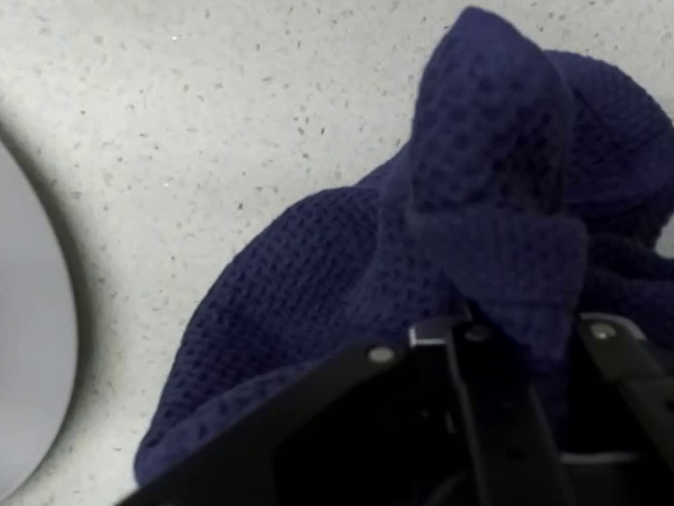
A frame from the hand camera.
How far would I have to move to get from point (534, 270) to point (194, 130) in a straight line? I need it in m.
It's about 0.178 m.
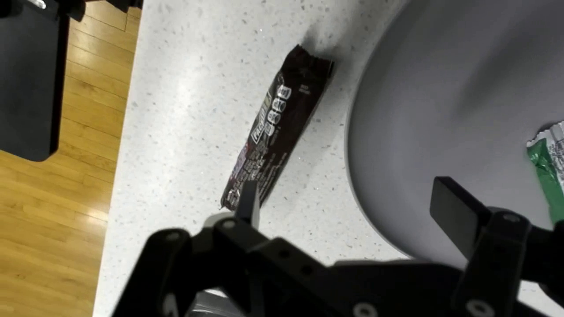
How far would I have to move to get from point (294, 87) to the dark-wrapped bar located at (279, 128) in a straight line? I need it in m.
It's about 0.027 m.
